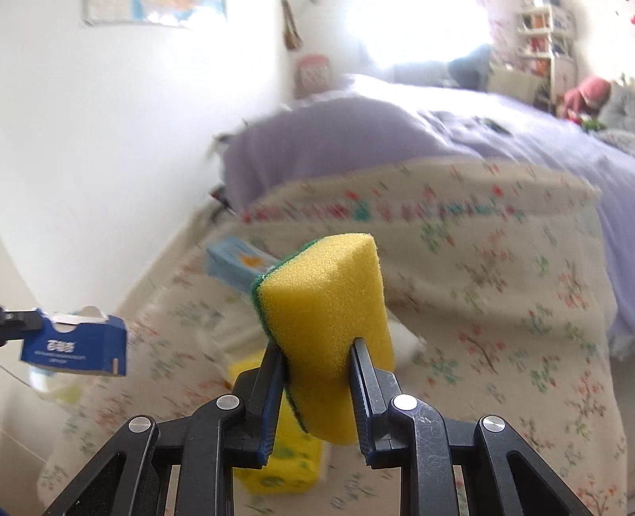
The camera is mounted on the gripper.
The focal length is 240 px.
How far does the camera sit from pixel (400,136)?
25.5 centimeters from the camera.
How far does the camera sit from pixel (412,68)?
217.3 centimeters from the camera.
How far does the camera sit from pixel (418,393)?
20.5 centimeters from the camera.
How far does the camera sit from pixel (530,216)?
22.7 centimeters from the camera.
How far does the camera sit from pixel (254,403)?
7.3 centimeters from the camera.
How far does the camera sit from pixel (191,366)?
24.8 centimeters from the camera.
